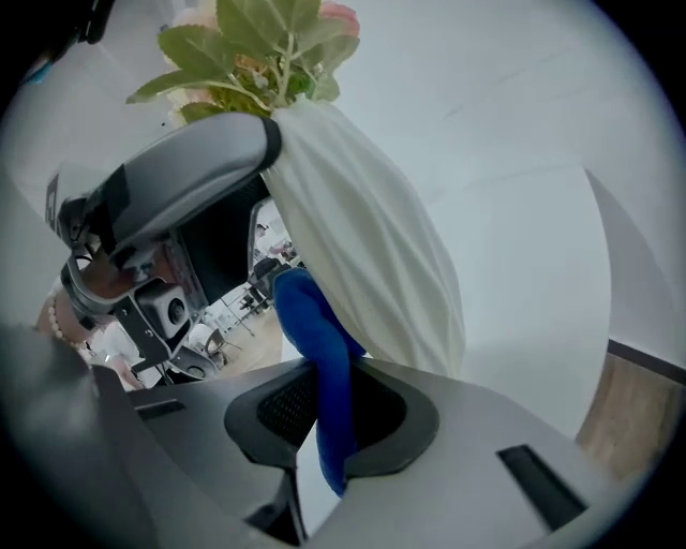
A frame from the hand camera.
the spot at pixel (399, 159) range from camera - 81.8 cm
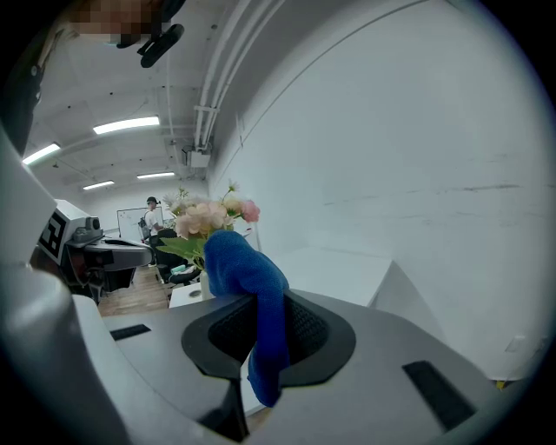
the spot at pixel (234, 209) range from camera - 22.1 cm
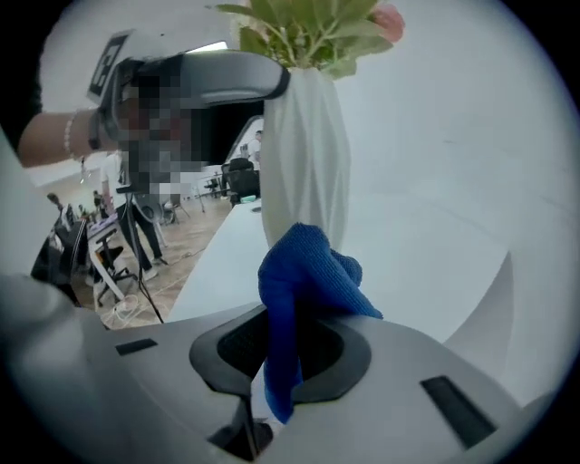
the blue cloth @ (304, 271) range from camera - 8.2 cm
